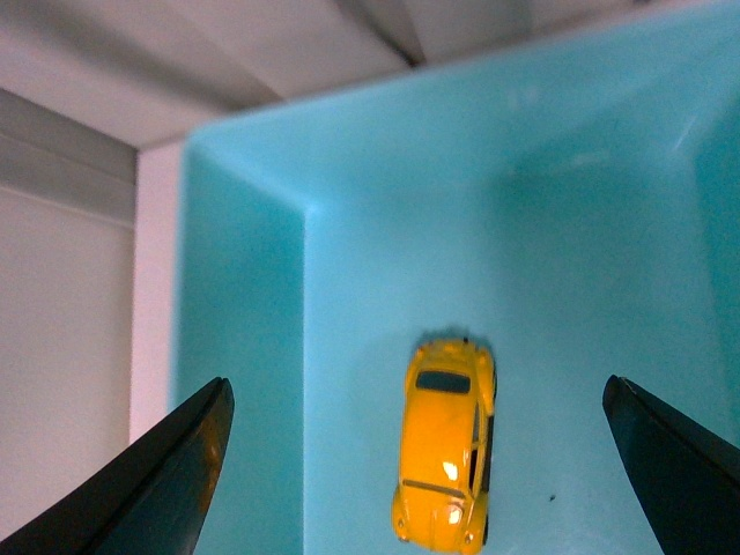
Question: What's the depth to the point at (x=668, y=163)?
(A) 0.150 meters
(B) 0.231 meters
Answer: B

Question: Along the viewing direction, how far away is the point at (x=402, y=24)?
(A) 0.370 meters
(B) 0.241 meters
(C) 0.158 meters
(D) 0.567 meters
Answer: B

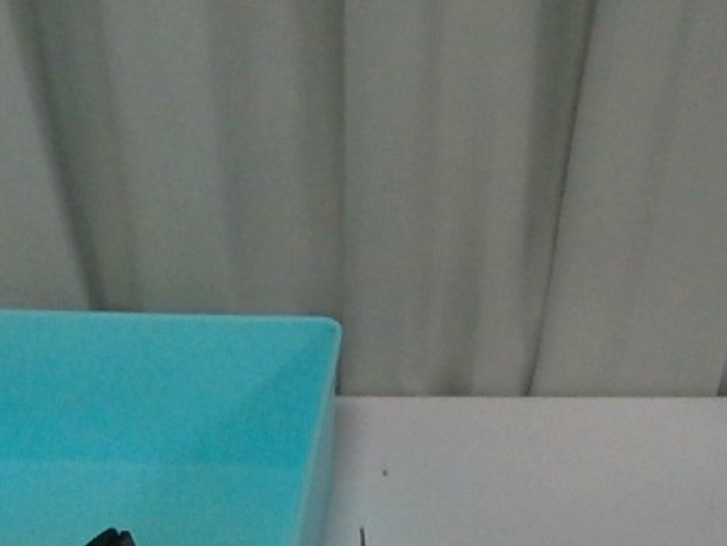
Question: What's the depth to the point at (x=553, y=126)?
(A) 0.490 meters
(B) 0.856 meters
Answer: A

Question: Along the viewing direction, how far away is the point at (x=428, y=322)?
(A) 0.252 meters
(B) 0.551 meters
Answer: B

